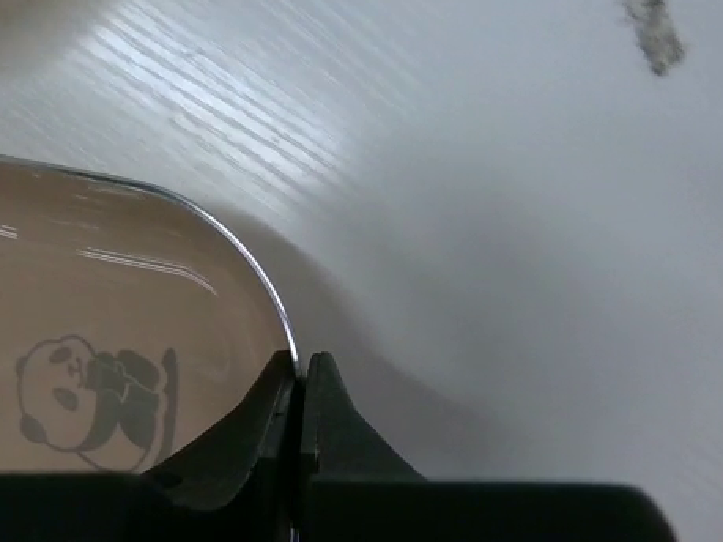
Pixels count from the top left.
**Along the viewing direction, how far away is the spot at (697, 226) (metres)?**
0.172 metres

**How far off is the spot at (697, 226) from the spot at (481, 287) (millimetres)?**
61 millimetres

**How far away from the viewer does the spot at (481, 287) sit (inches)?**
6.8 inches

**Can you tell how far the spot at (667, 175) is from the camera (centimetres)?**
17.0 centimetres

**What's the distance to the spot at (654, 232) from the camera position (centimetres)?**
17.2 centimetres

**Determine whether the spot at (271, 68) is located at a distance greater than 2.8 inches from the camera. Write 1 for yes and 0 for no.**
1

